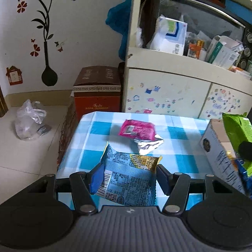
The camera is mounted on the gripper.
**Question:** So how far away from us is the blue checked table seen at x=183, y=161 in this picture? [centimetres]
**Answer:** 32 cm

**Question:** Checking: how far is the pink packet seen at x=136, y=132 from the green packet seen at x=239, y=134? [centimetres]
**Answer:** 23 cm

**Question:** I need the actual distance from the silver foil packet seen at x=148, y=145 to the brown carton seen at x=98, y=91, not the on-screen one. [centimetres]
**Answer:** 37 cm

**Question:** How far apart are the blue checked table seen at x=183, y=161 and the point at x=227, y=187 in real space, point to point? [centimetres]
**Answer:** 27 cm

